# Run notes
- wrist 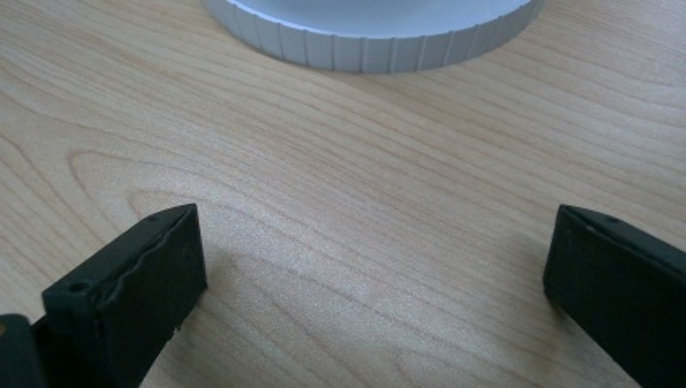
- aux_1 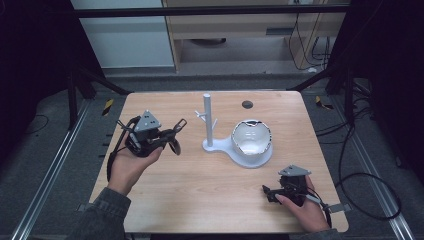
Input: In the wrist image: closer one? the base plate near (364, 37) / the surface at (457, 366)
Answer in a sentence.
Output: Between the base plate near (364, 37) and the surface at (457, 366), the lens is nearest to the surface at (457, 366).
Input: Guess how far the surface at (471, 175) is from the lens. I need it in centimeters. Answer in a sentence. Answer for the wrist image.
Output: In camera coordinates, the surface at (471, 175) has a depth of 11.0 cm.
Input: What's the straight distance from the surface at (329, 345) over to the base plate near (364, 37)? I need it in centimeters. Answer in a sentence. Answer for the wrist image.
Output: From the surface at (329, 345) to the base plate near (364, 37) it is 9.6 cm.
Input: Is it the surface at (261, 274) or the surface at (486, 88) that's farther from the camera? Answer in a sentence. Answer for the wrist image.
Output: Of the two, the surface at (261, 274) and the surface at (486, 88), the farther is the surface at (486, 88).
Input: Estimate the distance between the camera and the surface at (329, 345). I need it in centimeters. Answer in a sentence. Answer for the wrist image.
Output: The range from the camera to the surface at (329, 345) is 8.8 cm.
